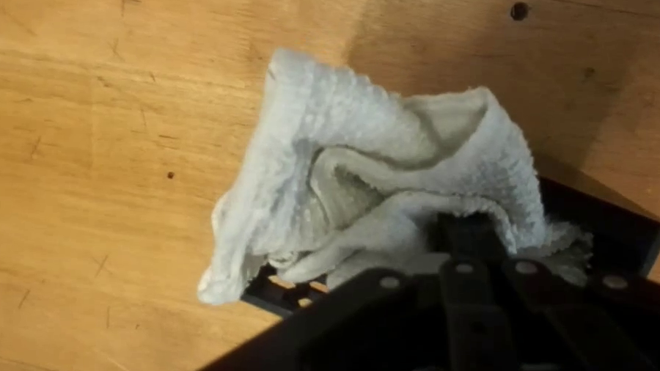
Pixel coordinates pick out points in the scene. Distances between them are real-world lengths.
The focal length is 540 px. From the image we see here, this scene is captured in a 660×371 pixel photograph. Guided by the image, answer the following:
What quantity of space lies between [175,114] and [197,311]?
0.131 m

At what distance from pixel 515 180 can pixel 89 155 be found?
0.282m

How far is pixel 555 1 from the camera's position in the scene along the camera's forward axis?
268mm

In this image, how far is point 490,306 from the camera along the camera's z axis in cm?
10.3

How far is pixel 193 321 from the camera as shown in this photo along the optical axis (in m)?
0.368

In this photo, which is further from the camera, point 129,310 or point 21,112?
point 129,310

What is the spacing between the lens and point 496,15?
276 mm

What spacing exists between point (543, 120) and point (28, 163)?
31.9cm

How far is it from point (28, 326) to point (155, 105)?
194mm

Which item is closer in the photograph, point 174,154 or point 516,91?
point 516,91

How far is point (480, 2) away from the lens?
276 mm

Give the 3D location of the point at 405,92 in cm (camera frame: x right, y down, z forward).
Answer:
(4.2, -5.2, 29.7)

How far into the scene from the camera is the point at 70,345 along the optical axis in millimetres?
395

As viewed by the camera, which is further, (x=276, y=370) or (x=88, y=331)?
(x=88, y=331)

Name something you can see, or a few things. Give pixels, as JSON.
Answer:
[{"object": "box", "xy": [651, 245]}, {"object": "cloth", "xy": [336, 118]}]

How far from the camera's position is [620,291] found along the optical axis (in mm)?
113

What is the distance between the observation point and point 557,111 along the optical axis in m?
0.282

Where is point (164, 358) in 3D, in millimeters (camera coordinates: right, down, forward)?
(-113, 118, 381)
